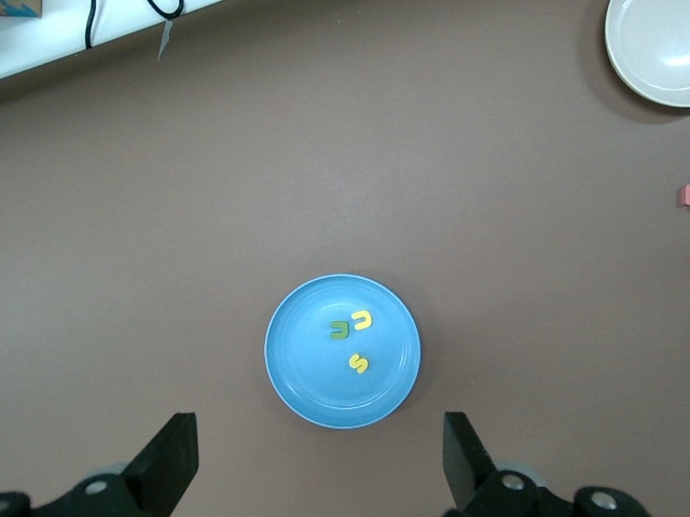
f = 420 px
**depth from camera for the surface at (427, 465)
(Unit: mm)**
548 millimeters

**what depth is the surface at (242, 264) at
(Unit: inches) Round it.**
22 inches

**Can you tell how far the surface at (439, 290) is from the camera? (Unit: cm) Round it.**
54 centimeters

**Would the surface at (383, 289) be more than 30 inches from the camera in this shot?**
no

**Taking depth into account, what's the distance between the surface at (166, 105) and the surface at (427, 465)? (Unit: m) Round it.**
0.60 meters

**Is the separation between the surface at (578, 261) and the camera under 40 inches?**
yes

